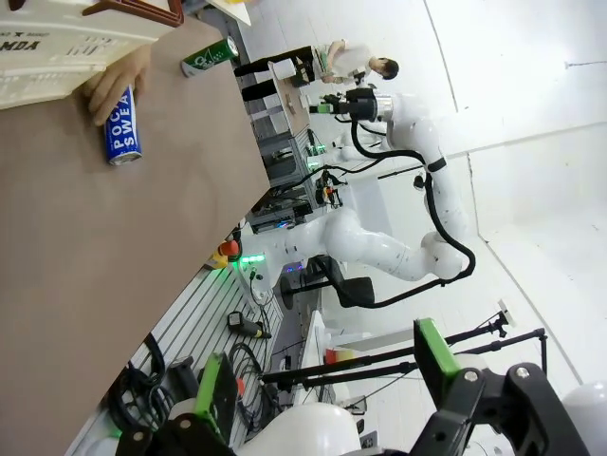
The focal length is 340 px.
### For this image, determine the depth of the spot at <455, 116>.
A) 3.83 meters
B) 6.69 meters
A)

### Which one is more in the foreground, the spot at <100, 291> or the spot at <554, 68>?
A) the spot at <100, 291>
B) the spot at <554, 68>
A)

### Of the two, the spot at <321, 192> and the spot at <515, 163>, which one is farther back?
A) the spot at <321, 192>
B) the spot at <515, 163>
B)

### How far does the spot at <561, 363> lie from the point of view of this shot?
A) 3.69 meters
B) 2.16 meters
B)

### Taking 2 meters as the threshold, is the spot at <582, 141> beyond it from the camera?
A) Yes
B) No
A)

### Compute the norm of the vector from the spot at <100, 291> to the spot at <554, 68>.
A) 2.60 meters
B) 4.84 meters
B)

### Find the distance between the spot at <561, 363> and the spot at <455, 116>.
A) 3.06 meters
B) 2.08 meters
A)

